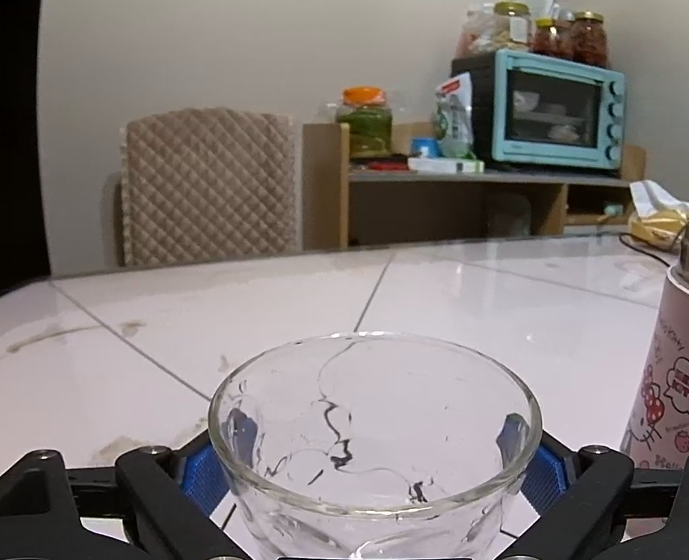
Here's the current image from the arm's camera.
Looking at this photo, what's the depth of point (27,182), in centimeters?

about 223.4 centimeters

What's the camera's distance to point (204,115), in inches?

about 43.9 inches

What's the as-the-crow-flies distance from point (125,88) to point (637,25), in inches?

about 54.3 inches

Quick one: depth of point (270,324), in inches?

about 16.1 inches

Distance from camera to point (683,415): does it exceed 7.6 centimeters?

yep

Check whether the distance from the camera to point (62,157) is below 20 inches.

nope

